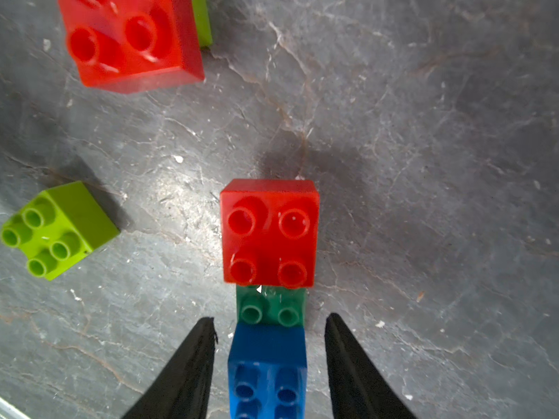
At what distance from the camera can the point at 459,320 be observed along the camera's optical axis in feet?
0.429

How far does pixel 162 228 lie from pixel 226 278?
58mm

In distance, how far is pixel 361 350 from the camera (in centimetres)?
7.5

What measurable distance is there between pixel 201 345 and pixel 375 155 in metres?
0.101

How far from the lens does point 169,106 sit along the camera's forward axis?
103mm

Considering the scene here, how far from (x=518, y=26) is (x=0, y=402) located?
362 mm

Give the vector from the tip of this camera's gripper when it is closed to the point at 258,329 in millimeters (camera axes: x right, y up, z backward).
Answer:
(-5, 1, -6)

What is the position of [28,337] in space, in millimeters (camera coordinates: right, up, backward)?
(-162, -77, -144)

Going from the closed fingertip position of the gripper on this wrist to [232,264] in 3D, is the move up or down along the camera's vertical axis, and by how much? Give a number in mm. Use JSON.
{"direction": "up", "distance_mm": 31}

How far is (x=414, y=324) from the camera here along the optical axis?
13.2 centimetres

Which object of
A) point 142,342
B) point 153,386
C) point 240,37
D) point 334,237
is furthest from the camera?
point 142,342

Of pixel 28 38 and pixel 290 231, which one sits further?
pixel 28 38

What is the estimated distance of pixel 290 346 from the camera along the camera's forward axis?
0.321 ft

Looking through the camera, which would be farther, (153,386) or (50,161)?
(50,161)

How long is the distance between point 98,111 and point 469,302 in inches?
7.98

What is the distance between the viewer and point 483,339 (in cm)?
13.4

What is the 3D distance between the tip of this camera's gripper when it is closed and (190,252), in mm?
58

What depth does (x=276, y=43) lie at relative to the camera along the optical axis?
0.312 feet

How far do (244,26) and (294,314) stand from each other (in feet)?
0.374

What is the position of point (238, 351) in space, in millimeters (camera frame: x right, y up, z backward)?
(-16, -51, -92)

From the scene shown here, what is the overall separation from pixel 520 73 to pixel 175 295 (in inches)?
7.26

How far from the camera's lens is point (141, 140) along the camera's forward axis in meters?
0.107

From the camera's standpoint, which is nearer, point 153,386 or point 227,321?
point 153,386

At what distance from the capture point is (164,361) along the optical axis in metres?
0.145

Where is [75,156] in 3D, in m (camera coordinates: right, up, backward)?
(-0.101, 0.025, -0.110)

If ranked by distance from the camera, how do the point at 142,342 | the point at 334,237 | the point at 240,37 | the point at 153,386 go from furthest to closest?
the point at 142,342
the point at 334,237
the point at 240,37
the point at 153,386

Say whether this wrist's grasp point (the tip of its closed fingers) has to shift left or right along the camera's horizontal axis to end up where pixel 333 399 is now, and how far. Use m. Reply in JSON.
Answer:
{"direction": "right", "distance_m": 0.019}
